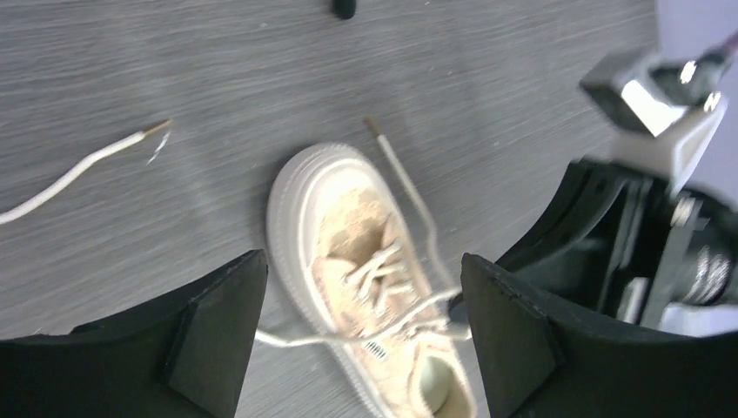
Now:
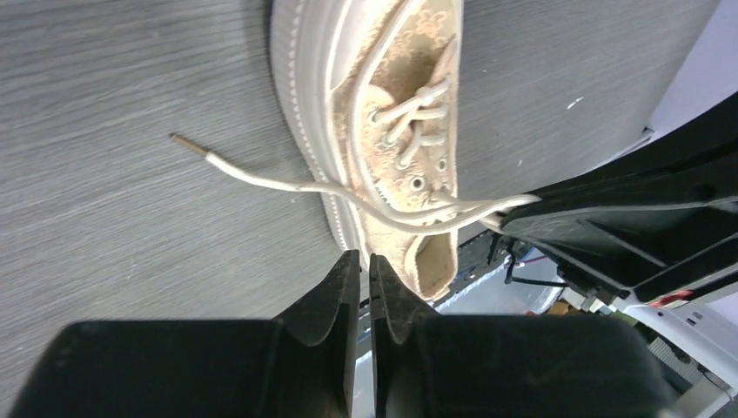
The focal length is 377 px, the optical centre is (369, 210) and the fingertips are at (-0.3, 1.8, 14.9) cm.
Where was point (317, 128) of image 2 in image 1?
[307, 296]
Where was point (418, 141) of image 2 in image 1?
[385, 291]
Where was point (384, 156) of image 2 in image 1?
[363, 308]
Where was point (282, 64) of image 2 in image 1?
[276, 253]
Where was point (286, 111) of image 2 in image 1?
[285, 286]
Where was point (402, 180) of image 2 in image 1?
[382, 324]
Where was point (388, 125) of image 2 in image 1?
[357, 284]
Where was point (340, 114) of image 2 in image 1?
[319, 283]
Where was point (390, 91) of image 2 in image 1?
[354, 260]
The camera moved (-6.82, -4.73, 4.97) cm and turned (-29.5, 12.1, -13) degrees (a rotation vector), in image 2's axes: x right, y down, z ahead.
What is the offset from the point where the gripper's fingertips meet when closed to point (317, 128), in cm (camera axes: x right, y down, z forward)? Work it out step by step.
In image 1: (307, 296)
Lens distortion: small
With the camera's turn undone = (307, 296) rotated by (29.5, -12.1, 13) degrees = (221, 69)
Parallax in x = 221 − 317 = -96 px
Pixels from centre = 221 − 369 = -148 px
Depth = (focal length × move right − pixels from centre × move ahead) ÷ parallax = (377 × (-6.82) − (-148) × 4.97) ÷ (-96) = (-2571.14 − (-735.56)) ÷ (-96) = -1835.58 ÷ (-96) = 19.1 cm
Right of the camera = (x − centre x) × depth ÷ focal length = (317 − 369) × 19.1 ÷ 377 = -2.6 cm
Down from the camera = (y − centre y) × depth ÷ focal length = (128 − 210) × 19.1 ÷ 377 = -4.2 cm
From the fingertips = (right, down, depth) − fingertips = (-2.6, -4.2, 19.1) − (-0.3, 1.8, 14.9) = (-2.3, -6.0, 4.2) cm
Would the fingertips close on that exact spot? no
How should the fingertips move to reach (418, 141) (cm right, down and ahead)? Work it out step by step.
In image 1: (385, 291)
Lens distortion: small
With the camera's turn undone = (385, 291) rotated by (29.5, -12.1, 13) degrees = (307, 85)
Parallax in x = 307 − 418 = -111 px
Pixels from centre = 307 − 369 = -62 px
Depth = (focal length × move right − pixels from centre × move ahead) ÷ parallax = (377 × (-6.82) − (-62) × 4.97) ÷ (-111) = (-2571.14 − (-308.14)) ÷ (-111) = -2263 ÷ (-111) = 20.4 cm
Right of the camera = (x − centre x) × depth ÷ focal length = (418 − 369) × 20.4 ÷ 377 = 2.7 cm
Down from the camera = (y − centre y) × depth ÷ focal length = (141 − 210) × 20.4 ÷ 377 = -3.7 cm
From the fingertips = (right, down, depth) − fingertips = (2.7, -3.7, 20.4) − (-0.3, 1.8, 14.9) = (3.0, -5.5, 5.5) cm
Would the fingertips close on that exact spot? no
